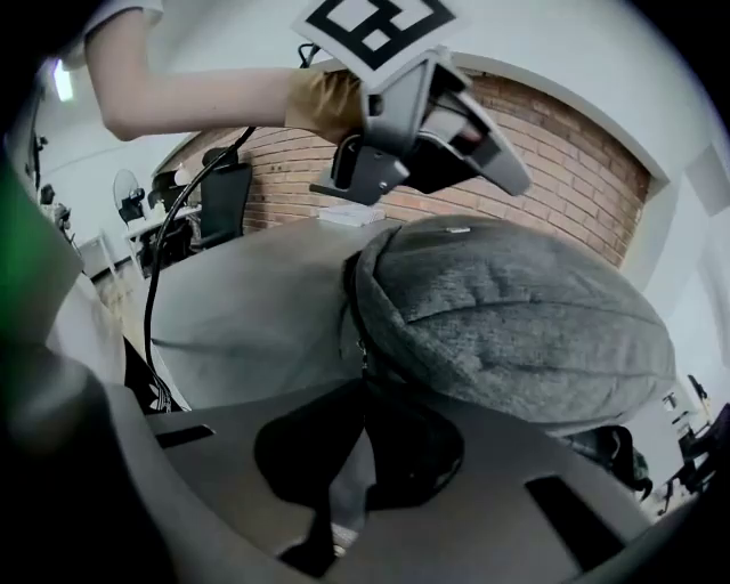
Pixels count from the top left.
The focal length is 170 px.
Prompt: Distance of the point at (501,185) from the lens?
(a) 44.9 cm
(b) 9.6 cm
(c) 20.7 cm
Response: b

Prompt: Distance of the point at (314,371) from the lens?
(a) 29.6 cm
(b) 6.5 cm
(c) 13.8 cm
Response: c

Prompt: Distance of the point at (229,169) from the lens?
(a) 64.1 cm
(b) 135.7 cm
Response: a

